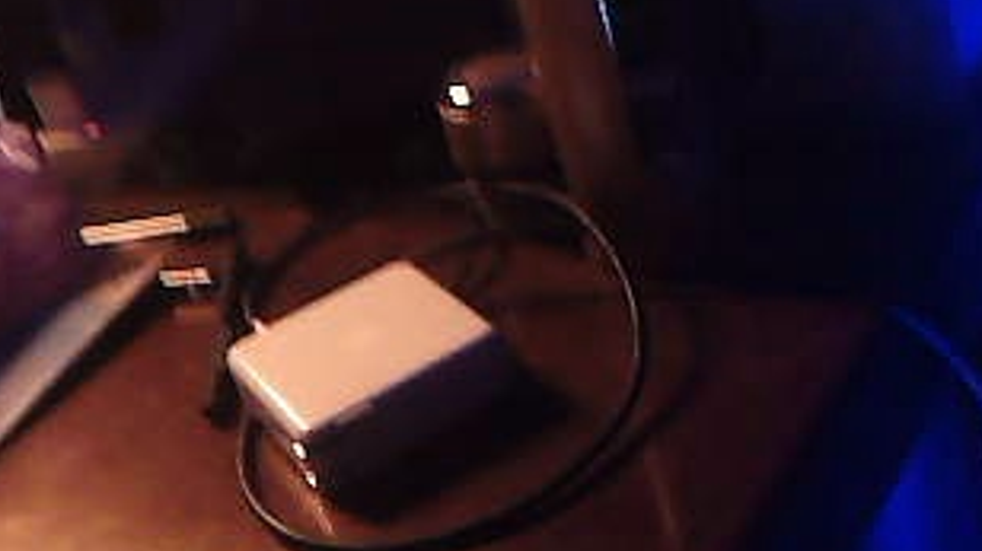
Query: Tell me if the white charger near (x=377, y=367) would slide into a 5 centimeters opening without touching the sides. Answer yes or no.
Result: No
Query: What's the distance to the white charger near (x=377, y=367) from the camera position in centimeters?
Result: Roughly 49.8 centimeters
